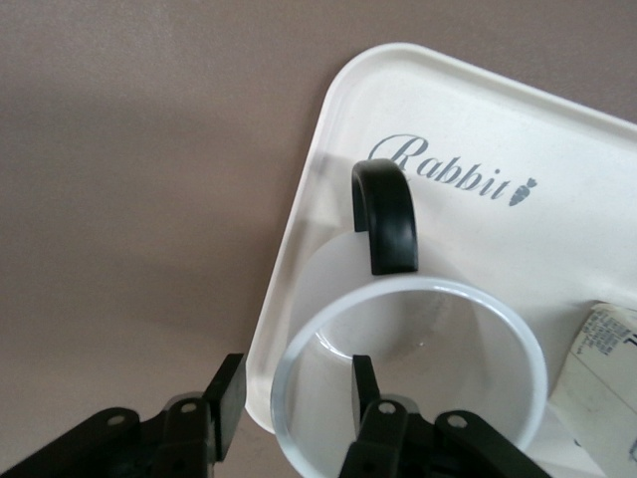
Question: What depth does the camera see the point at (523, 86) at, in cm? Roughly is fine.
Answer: The camera is 18 cm from the point at (523, 86).

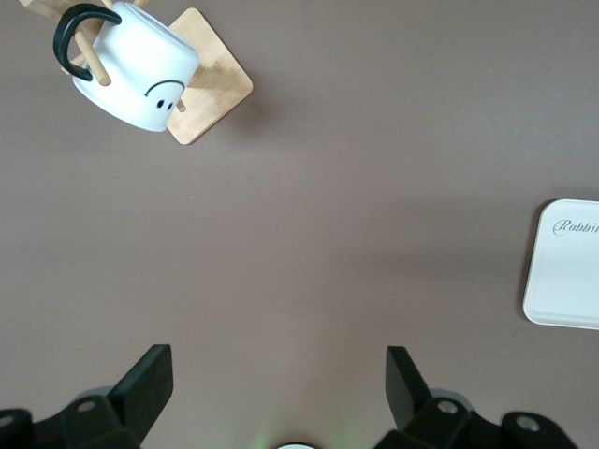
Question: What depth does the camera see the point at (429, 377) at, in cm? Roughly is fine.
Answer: The camera is 67 cm from the point at (429, 377).

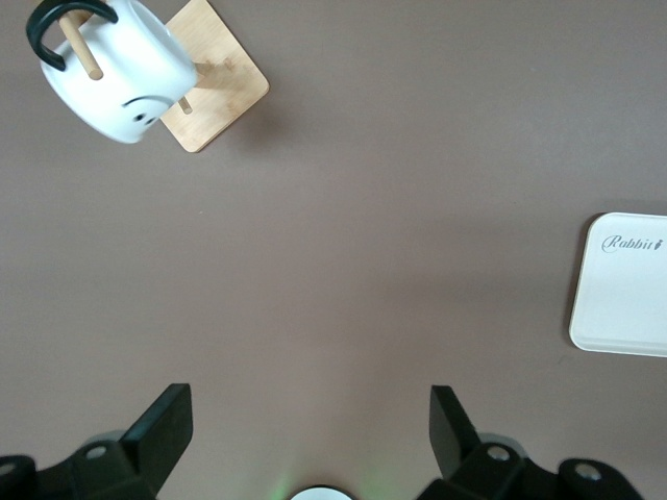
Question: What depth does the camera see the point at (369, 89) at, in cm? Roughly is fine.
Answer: The camera is 59 cm from the point at (369, 89).

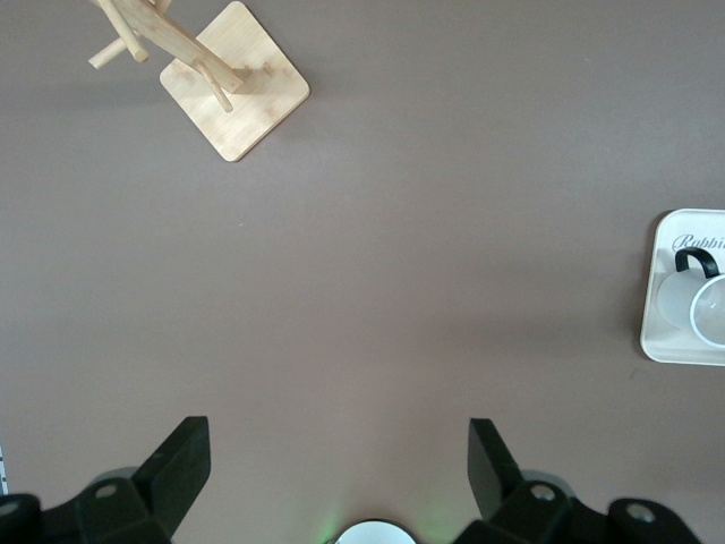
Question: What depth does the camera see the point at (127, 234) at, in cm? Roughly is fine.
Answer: The camera is 67 cm from the point at (127, 234).

